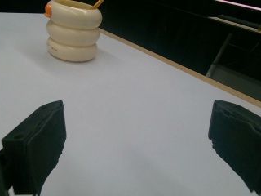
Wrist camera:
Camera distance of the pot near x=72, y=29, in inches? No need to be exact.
12 in

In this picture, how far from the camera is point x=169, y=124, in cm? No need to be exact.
26 cm

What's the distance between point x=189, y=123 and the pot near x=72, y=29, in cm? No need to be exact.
25 cm

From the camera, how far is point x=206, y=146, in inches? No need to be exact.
9 in

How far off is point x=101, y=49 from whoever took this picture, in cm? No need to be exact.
45 cm

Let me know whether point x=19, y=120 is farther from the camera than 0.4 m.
no

